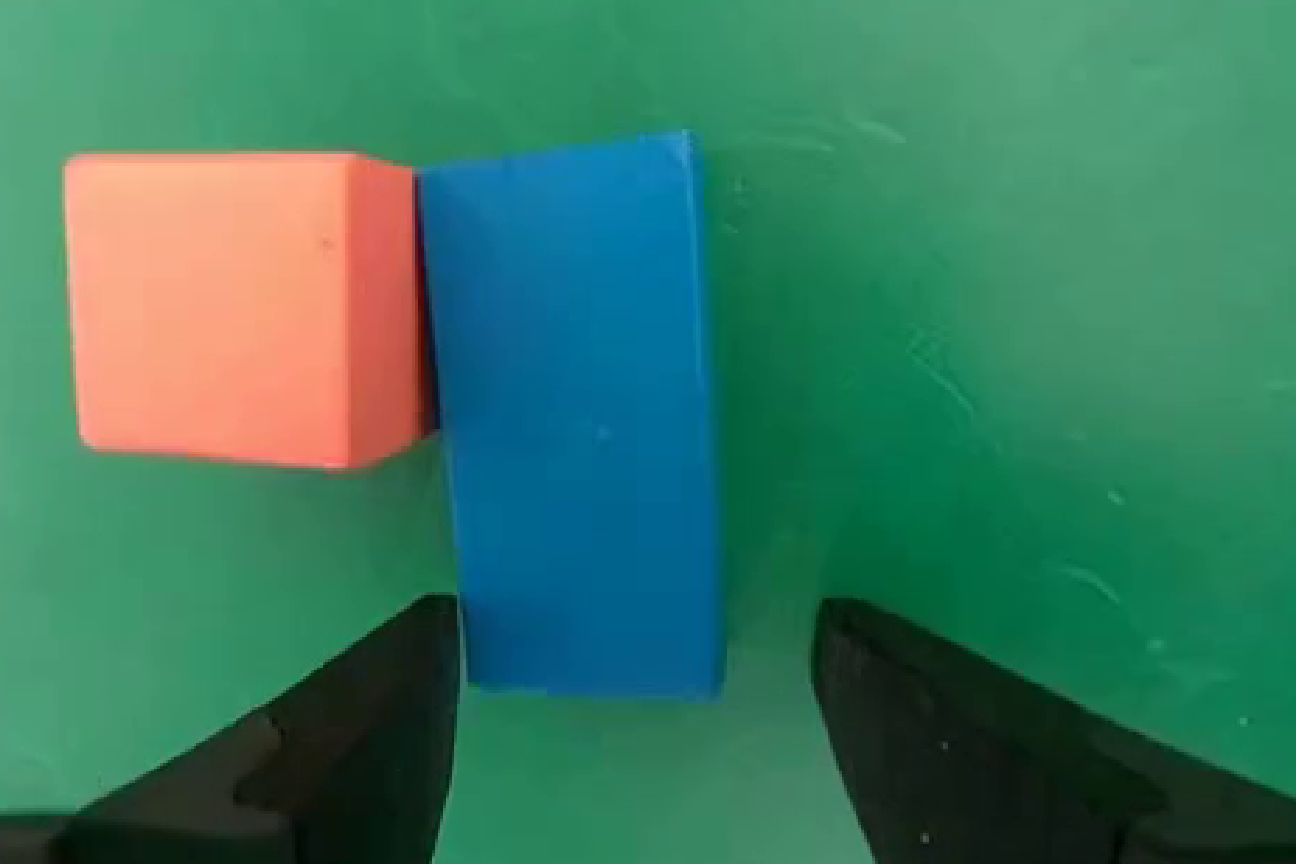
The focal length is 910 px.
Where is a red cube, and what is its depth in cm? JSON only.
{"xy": [242, 309], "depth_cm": 8.5}
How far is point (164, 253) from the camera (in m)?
0.09
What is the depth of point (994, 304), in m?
0.10
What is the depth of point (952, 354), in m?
0.10
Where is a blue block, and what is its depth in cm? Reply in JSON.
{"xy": [576, 416], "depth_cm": 9.2}
